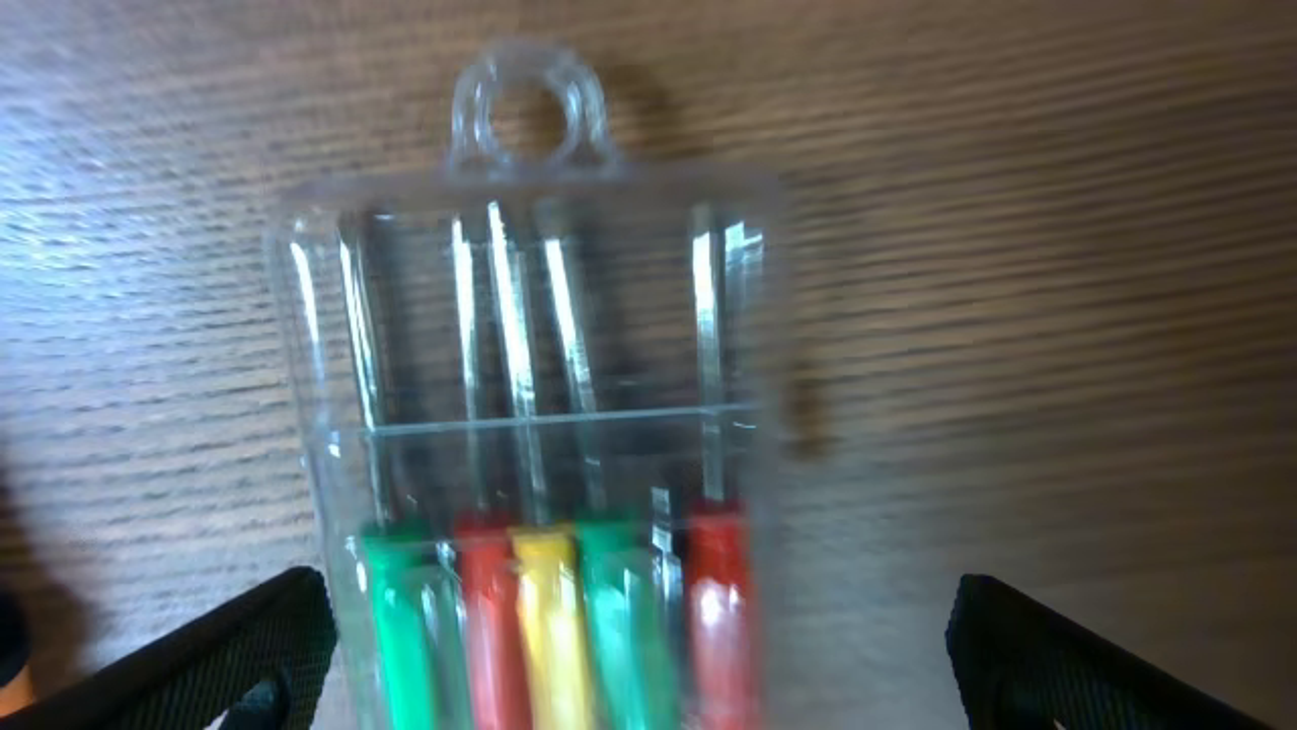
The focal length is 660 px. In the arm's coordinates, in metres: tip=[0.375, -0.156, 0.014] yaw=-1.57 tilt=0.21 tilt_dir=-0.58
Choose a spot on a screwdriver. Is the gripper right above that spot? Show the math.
Screwdriver: at (623, 617)
Spot straight below the gripper: (631, 549)
Gap right in the image ≈ -0.002 m
Gap up in the image ≈ -0.011 m
Image right, in the arm's axes = (cos(yaw), sin(yaw)) = (cos(-1.57), sin(-1.57)) = (0.001, -1.000)
Image up, in the arm's axes = (-sin(yaw), cos(yaw)) = (1.000, 0.001)
Move = gap right · image right + gap up · image up = -0.002 · (0.001, -1.000) + (-0.011) · (1.000, 0.001) = (-0.011, 0.002) m
Goal = tip + move = (0.375, -0.156) + (-0.011, 0.002) = (0.364, -0.154) m
Length of the move = √((-0.011)² + 0.002²) = 0.011 m
Lined up (within 0.02 m)? 0.011 < 0.02, so yes
